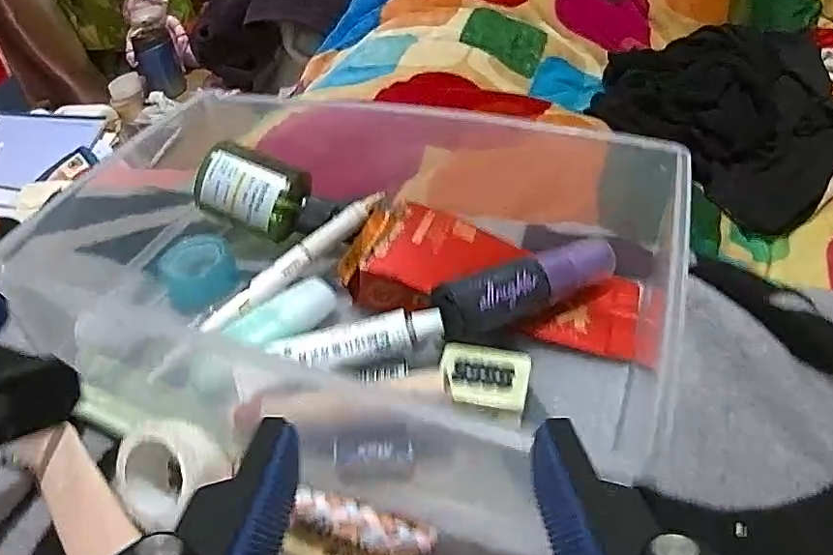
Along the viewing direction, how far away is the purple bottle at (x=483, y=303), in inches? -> The purple bottle at (x=483, y=303) has a depth from the camera of 9.0 inches.
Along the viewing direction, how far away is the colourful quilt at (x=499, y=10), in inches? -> The colourful quilt at (x=499, y=10) has a depth from the camera of 27.6 inches.
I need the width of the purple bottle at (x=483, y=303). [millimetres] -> The true width of the purple bottle at (x=483, y=303) is 24 millimetres.
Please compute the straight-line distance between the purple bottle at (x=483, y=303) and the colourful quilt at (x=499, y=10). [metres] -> The vector from the purple bottle at (x=483, y=303) to the colourful quilt at (x=499, y=10) has a length of 0.603 metres.
